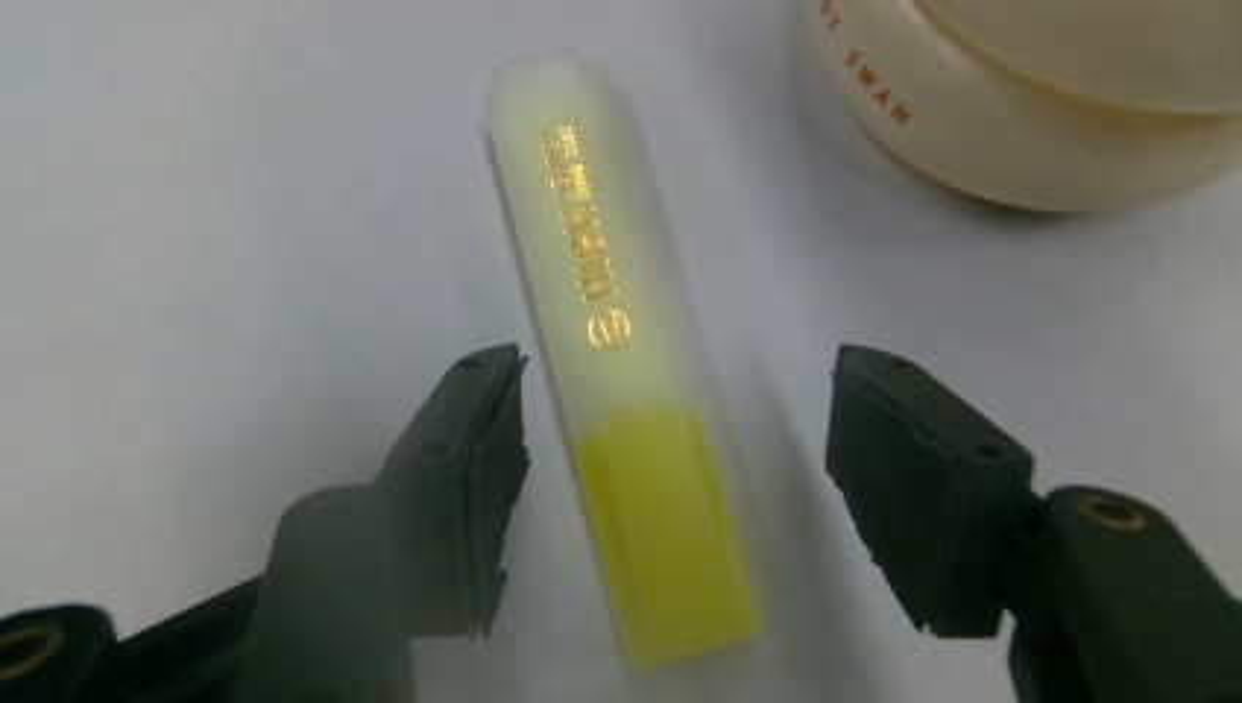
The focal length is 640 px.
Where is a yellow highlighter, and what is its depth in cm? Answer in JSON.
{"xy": [563, 139], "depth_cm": 12.5}
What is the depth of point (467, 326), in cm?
13.1
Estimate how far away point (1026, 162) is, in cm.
11.5
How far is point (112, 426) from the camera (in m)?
0.127
